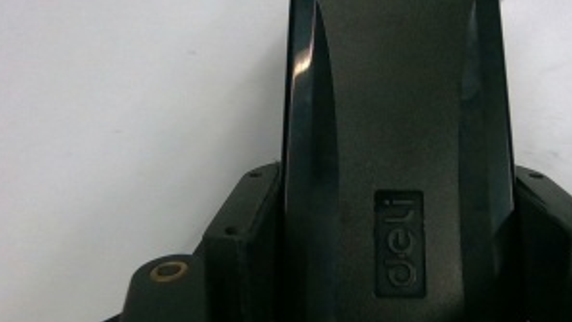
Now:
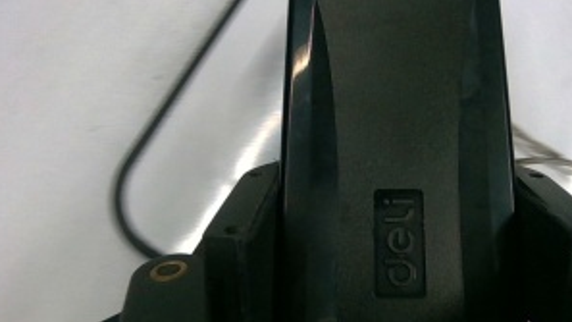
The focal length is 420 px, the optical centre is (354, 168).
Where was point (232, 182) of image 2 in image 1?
hidden
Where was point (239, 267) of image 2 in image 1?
on the gripper
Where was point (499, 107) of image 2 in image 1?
on the gripper
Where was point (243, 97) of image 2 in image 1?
hidden
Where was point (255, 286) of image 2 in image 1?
on the gripper
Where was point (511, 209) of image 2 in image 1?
on the gripper
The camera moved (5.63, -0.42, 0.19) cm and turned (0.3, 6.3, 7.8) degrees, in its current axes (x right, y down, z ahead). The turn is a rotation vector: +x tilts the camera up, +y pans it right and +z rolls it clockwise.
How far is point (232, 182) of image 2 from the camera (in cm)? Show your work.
Same point in image 1: hidden, so can't triangulate
Depth by eye ≈ 11.7 cm
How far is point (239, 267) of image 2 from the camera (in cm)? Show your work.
Same point in image 1: it moves with the camera, so can't triangulate
Depth by eye ≈ 6.4 cm
